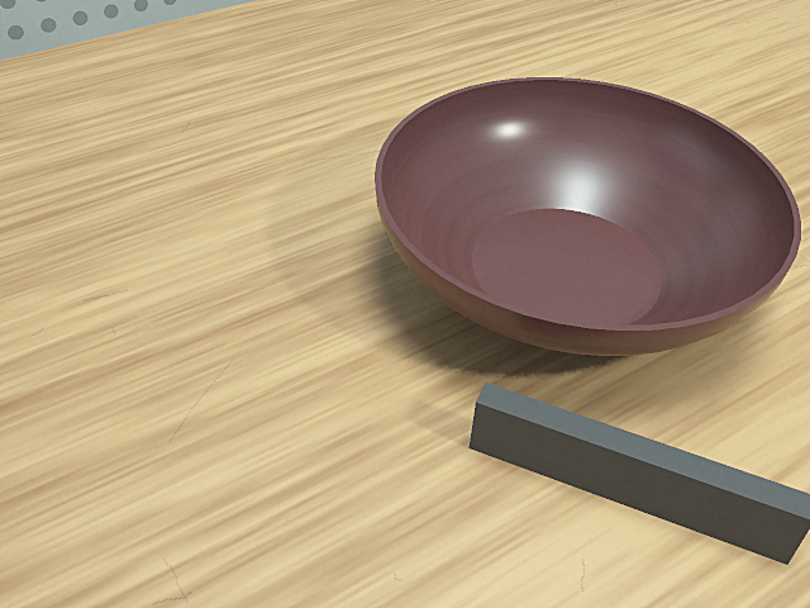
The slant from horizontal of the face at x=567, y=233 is 0 deg.
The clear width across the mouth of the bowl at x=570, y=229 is 5.5 inches.
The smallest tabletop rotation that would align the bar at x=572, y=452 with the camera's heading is 69 deg.
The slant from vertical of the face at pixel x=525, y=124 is 38 deg.
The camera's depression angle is 43 deg.
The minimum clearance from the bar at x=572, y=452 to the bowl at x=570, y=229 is 0.7 inches.
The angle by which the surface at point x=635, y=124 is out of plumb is 30 deg.
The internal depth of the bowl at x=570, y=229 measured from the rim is 1.5 inches.
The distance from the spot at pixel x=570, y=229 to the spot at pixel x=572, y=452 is 4.6 inches.
